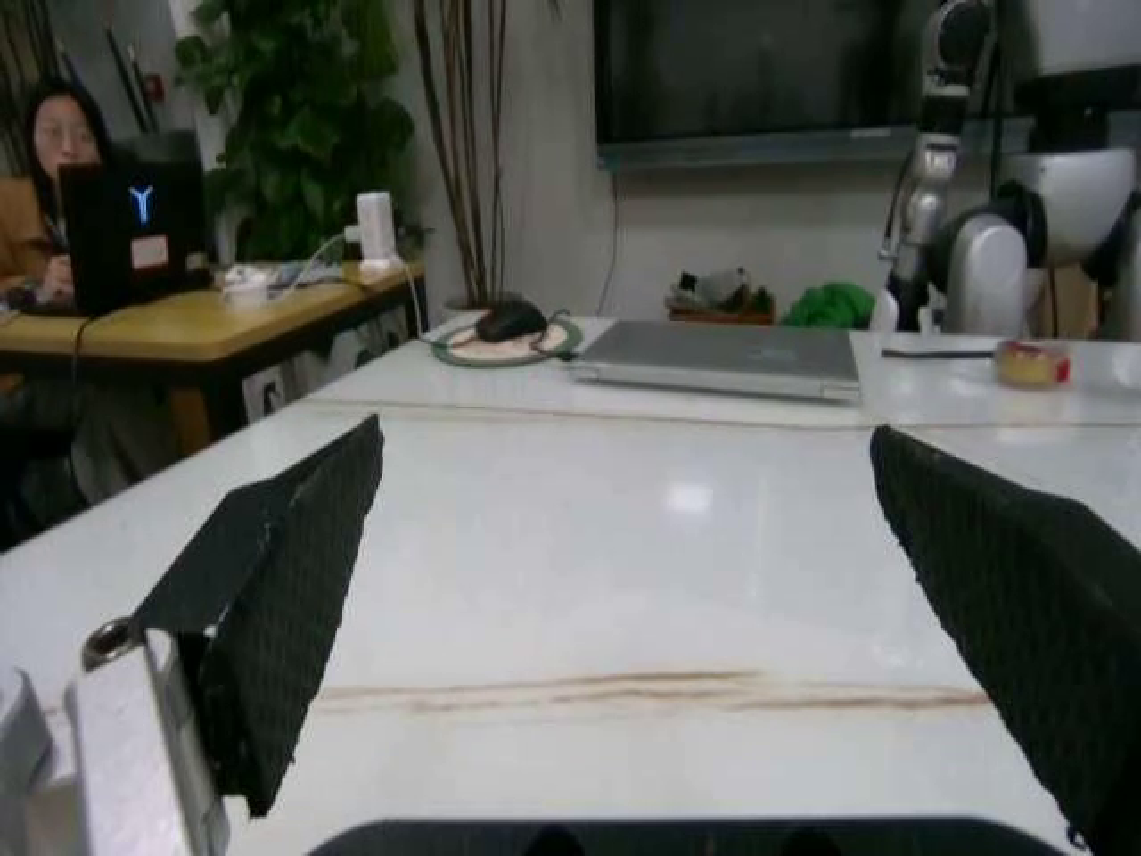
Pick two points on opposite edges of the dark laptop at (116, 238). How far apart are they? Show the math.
Physical size ≈ 33.2 cm
Endpoints: (68, 242), (205, 231)
Size in the image = √((205 - 68)² + (242 - 231)²) = 137 px
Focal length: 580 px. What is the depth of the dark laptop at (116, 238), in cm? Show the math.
Depth = focal length · physical size / size in the image = 580 · 33.2 / 137 = 140.6 cm
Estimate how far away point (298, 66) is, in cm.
238.9
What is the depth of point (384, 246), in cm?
164.6
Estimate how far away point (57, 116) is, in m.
1.572
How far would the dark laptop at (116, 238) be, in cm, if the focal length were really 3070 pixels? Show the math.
Depth = focal length · physical size / size in the image = 3070 · 33.2 / 137 = 744.0 cm
